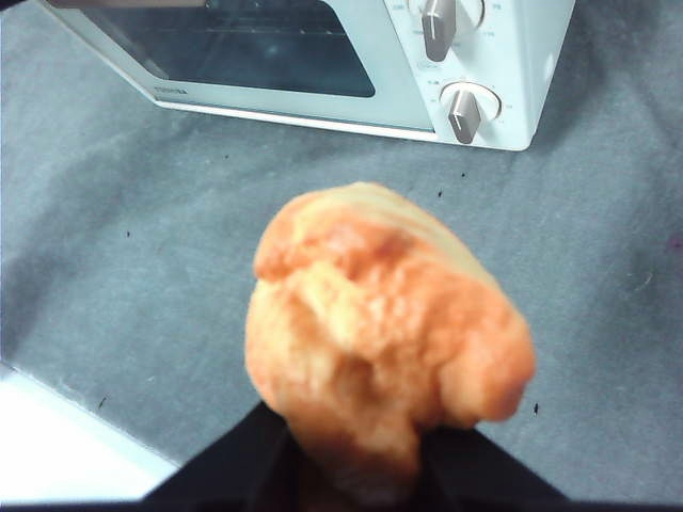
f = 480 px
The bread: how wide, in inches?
1.8 inches
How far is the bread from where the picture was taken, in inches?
3.0 inches
